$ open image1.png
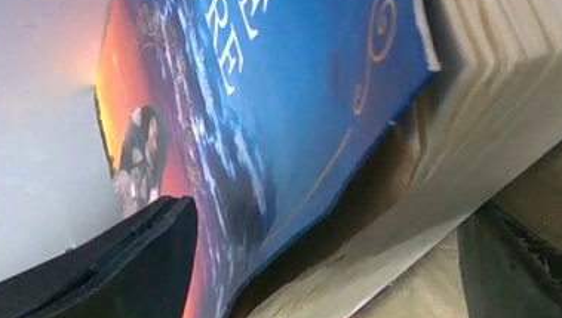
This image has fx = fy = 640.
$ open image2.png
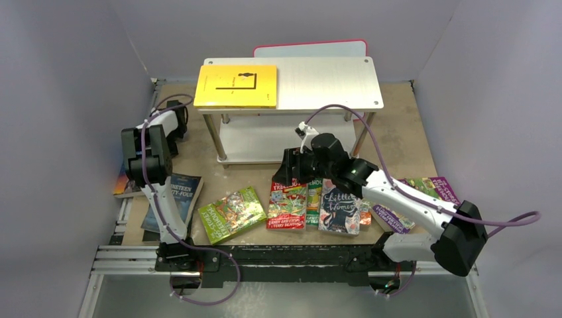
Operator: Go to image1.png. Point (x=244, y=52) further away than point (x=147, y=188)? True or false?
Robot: false
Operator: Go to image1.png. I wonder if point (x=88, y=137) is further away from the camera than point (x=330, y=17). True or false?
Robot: true
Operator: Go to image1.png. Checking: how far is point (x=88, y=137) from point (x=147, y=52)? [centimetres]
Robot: 13.4 cm
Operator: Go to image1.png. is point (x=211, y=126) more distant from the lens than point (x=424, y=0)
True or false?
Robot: true
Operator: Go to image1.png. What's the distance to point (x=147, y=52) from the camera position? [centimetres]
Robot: 20.5 cm
